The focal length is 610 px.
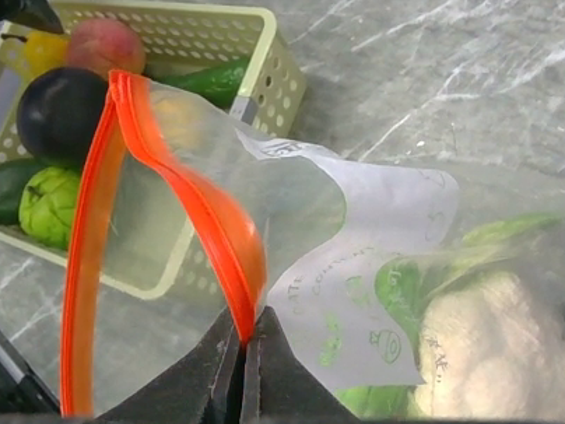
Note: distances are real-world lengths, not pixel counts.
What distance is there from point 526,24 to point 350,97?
0.130m

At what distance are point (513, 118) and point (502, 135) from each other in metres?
0.013

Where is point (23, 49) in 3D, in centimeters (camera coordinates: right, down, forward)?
(-23.9, -14.9, 56.0)

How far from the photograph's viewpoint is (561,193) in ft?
1.217

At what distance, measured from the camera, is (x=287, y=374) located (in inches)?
3.77

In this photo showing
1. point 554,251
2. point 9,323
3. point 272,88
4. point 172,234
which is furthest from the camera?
point 9,323

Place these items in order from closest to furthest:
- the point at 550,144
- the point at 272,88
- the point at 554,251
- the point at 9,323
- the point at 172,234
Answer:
the point at 554,251, the point at 550,144, the point at 272,88, the point at 172,234, the point at 9,323

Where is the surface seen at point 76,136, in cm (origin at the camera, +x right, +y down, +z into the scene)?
(-14.9, -5.4, 43.9)

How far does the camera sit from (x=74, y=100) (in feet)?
1.422

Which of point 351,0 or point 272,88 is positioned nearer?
point 272,88

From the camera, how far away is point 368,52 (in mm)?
469

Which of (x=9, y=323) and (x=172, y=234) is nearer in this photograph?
(x=172, y=234)

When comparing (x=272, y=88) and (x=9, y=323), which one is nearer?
(x=272, y=88)

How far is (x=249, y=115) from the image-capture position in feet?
1.308

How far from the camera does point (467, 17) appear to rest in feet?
1.450

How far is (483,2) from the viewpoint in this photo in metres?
0.441

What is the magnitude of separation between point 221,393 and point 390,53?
40.9 centimetres

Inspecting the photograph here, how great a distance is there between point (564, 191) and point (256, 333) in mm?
310

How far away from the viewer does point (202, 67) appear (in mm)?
535

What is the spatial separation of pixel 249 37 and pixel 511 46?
18.2cm

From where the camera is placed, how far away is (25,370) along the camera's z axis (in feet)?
1.693

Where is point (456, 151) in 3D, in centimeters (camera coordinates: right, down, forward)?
(11.7, -4.0, 41.2)

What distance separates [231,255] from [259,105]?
31.6 centimetres
